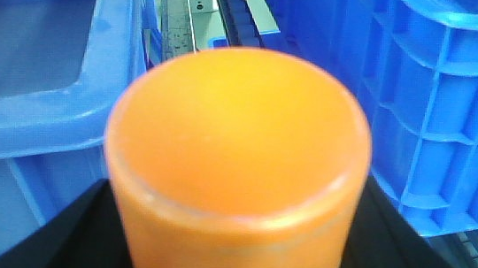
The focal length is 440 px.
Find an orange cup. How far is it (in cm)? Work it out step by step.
Location: (236, 147)
Edge pixels: (111, 180), (364, 180)
Size in pixels = 364 - 111 = 253 px
Real size ≈ 4.2 cm
Depth = focal length * real size / size in pixels = 440 * 4.2 / 253 = 7.3 cm
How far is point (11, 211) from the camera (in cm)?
17.7
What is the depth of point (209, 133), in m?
0.075
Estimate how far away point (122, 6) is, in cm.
19.9
